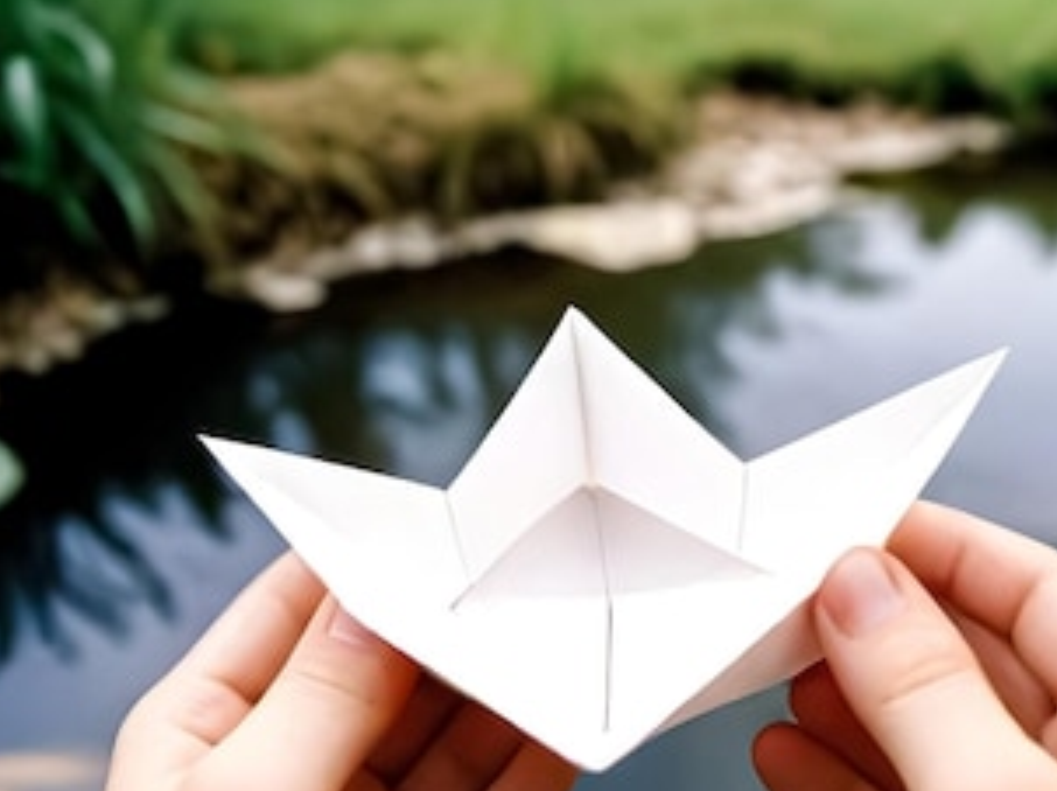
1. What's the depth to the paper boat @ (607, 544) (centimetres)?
47.1 cm or so.
